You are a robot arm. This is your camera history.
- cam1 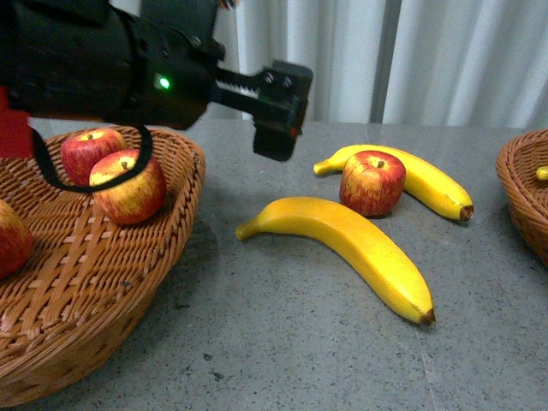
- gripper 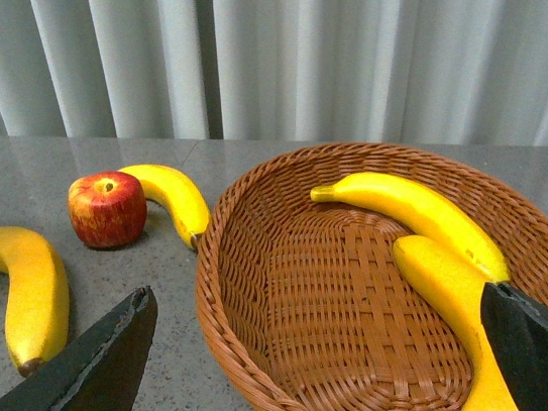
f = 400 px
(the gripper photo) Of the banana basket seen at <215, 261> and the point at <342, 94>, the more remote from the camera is the point at <342, 94>.
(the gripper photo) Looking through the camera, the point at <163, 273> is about 0.35 metres away.
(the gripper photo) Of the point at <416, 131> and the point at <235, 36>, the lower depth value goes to the point at <235, 36>.
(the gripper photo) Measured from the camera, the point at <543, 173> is 0.54 metres away.
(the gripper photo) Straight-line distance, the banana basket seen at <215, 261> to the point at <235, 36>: 0.41 metres.
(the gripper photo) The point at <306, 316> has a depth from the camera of 0.29 metres.
